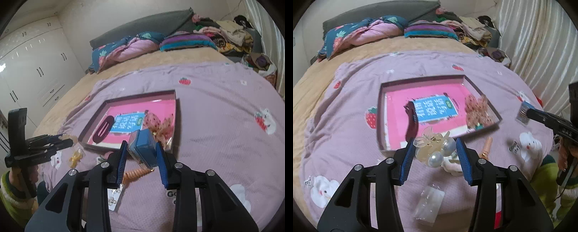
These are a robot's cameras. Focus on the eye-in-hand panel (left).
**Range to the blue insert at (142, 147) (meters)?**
0.105 meters

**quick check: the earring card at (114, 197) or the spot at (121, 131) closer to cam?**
the earring card at (114, 197)

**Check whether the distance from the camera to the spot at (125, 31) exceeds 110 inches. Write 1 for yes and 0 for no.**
0

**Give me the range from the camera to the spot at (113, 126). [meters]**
0.366 meters

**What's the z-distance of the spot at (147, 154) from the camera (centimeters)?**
10.8 centimeters

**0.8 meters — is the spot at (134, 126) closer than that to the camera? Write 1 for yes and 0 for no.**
1

